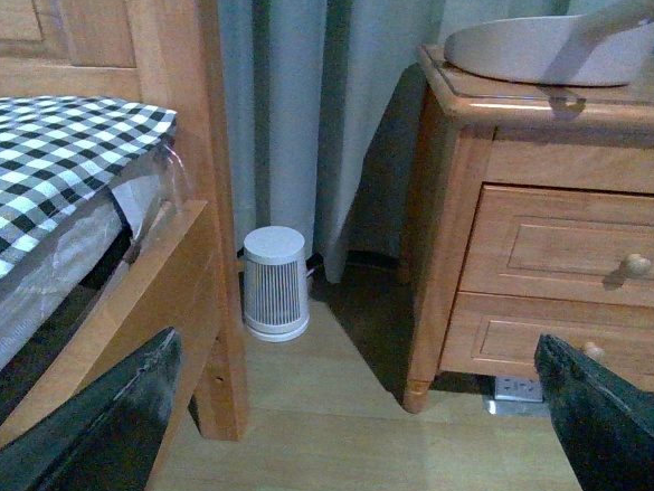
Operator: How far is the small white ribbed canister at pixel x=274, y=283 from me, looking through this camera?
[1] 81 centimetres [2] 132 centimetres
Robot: [1] 81 centimetres
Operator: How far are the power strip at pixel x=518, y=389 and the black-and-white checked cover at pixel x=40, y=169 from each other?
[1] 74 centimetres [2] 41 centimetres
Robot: [1] 74 centimetres
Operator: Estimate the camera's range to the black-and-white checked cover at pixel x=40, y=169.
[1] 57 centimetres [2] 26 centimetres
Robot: [2] 26 centimetres
